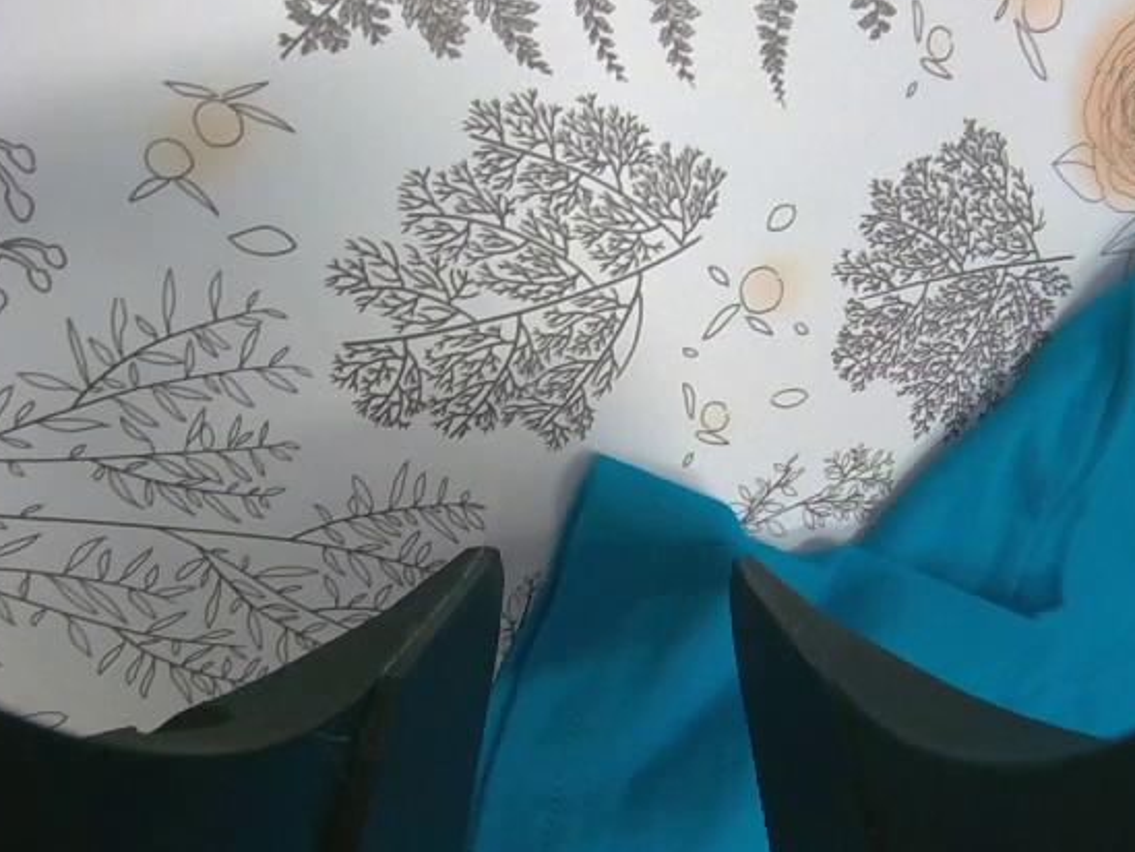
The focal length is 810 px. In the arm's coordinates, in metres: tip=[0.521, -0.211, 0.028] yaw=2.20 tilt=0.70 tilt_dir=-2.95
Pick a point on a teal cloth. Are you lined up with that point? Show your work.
Teal cloth: at (1084, 565)
Going straight down, the gripper lands at: (595, 554)
Gap right in the picture ≈ 0.125 m
Gap up in the picture ≈ -0.017 m
Picture right, in the arm's axes = (cos(yaw), sin(yaw)) = (cos(2.20), sin(2.20)) = (-0.589, 0.808)
Picture up, in the arm's axes = (-sin(yaw), cos(yaw)) = (-0.808, -0.589)
Move = gap right × picture right + gap up × picture up = 0.125 × (-0.589, 0.808) + (-0.017) × (-0.808, -0.589) = (-0.060, 0.111) m
Goal = tip + move = (0.521, -0.211) + (-0.060, 0.111) = (0.461, -0.100) m
Length of the move = √((-0.060)² + 0.111²) = 0.126 m
Lined up (within 0.02 m)? 0.126 ≥ 0.02, so no
